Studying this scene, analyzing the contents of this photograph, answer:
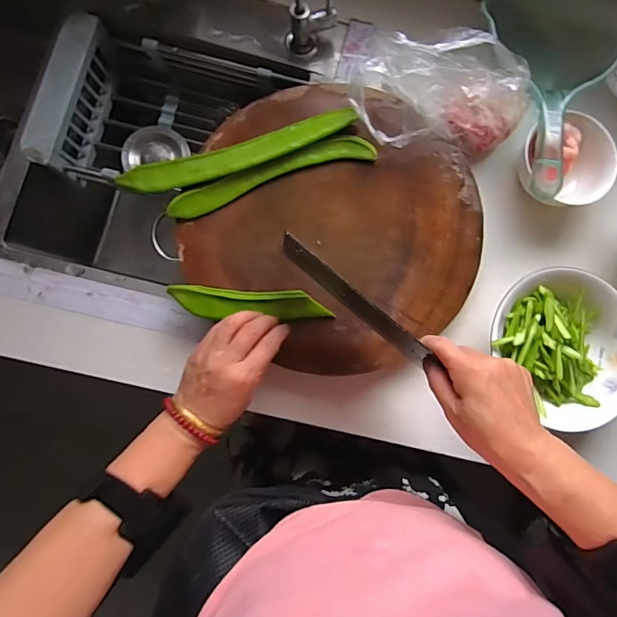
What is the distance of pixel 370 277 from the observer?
480 millimetres

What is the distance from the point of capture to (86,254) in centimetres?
69.2

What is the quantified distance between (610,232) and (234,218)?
434 millimetres

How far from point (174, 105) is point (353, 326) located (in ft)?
1.33

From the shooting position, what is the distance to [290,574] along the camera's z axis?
0.933 feet

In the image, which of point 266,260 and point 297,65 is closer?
point 266,260

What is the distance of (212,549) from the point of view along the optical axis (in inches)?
15.37

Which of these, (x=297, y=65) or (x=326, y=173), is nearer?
(x=326, y=173)

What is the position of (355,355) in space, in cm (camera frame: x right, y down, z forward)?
(5.4, 5.1, 47.9)

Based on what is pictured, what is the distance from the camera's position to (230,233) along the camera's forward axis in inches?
18.93

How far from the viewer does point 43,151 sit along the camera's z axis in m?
0.52

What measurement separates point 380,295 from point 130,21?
48.6cm

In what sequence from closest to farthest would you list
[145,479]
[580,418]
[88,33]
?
[145,479] < [580,418] < [88,33]

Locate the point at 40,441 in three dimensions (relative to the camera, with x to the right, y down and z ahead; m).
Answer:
(-1.184, 0.584, 2.116)

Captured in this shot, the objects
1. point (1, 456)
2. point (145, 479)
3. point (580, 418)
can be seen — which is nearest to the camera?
point (145, 479)

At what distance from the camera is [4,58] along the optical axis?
30.30 inches

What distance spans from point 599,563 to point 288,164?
0.44 metres

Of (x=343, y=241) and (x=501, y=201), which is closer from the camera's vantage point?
(x=343, y=241)

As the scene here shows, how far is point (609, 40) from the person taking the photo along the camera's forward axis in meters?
0.46

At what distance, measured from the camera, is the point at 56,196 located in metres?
0.58

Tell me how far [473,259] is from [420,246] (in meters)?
0.07

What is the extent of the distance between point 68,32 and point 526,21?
57.7 cm

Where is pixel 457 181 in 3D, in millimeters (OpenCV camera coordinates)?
(177, -151, 486)
